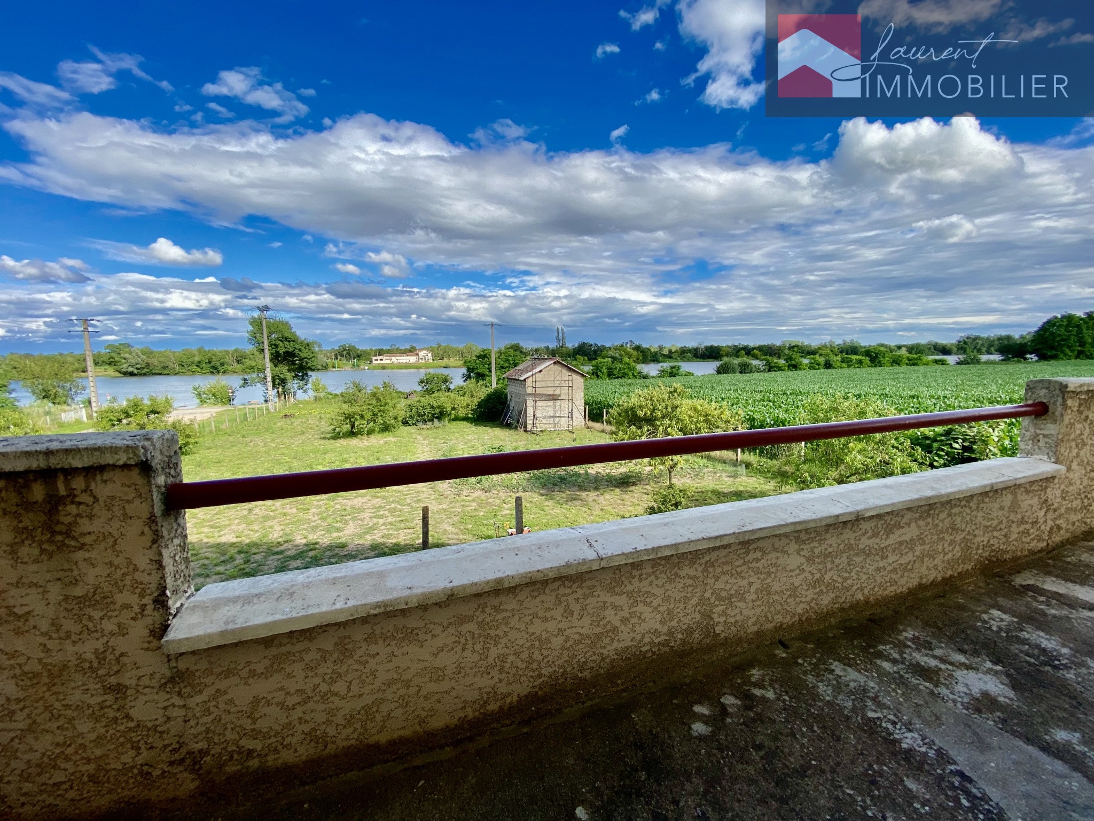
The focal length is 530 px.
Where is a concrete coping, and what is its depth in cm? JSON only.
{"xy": [551, 556], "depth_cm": 194.2}
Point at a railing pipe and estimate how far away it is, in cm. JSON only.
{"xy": [555, 461], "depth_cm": 194.2}
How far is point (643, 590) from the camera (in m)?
2.01
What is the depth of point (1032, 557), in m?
2.49
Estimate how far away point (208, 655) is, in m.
1.81
